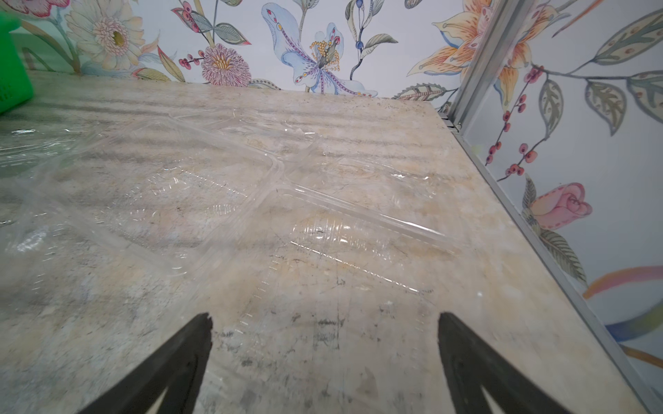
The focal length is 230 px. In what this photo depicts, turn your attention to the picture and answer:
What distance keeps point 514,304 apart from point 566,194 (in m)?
0.191

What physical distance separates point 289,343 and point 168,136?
0.318 metres

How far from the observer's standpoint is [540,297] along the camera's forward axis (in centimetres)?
21.4

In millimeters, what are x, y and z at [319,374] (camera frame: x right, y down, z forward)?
(-2, 115, 162)

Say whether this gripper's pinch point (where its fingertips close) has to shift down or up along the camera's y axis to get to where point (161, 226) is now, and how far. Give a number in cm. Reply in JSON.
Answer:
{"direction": "up", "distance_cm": 2.4}

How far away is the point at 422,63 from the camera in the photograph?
0.440 m

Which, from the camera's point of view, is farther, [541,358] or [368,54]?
[368,54]

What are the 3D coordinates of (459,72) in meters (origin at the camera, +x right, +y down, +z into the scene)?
(0.266, -0.229, 0.453)

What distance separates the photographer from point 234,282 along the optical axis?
0.201 meters

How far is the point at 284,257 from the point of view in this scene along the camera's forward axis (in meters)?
0.221

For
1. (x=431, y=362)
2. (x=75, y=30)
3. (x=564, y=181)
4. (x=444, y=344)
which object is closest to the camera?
(x=444, y=344)

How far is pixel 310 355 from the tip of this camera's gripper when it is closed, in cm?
9.4

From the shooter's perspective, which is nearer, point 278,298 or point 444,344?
point 444,344

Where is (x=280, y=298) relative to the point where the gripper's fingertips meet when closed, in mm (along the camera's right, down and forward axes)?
(-37, 28, 100)

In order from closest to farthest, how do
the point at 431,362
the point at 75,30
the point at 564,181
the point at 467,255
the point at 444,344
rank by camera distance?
1. the point at 444,344
2. the point at 431,362
3. the point at 467,255
4. the point at 564,181
5. the point at 75,30

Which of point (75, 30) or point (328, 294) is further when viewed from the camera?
point (75, 30)

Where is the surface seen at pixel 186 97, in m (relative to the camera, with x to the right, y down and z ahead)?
(-0.247, -0.171, 0.419)

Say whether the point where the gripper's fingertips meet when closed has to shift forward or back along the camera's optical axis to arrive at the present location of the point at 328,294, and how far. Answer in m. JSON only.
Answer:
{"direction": "forward", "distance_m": 0.106}

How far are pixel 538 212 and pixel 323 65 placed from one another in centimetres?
41.4

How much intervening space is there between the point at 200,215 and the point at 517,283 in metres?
0.324

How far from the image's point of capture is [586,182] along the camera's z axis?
0.276m

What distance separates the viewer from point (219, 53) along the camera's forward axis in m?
0.422

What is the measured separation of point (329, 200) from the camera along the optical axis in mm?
276

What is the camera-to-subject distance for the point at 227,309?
0.186 metres

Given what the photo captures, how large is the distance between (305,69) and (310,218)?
0.314 metres

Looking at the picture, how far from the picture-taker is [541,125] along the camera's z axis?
0.332 meters

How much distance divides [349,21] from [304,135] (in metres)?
0.203
